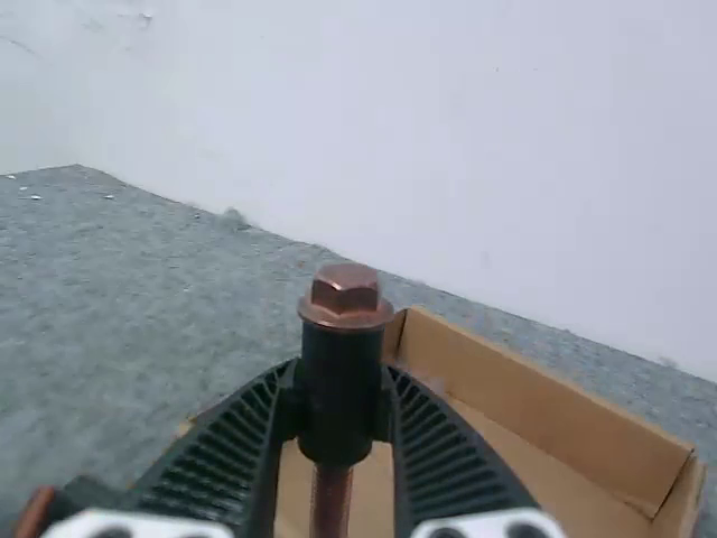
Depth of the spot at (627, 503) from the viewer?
25.8 centimetres
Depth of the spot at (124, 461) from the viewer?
24.3 centimetres
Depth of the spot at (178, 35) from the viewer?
53.3 centimetres
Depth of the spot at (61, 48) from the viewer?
62.4 centimetres
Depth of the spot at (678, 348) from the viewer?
40.2 centimetres
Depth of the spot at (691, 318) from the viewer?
39.1 centimetres
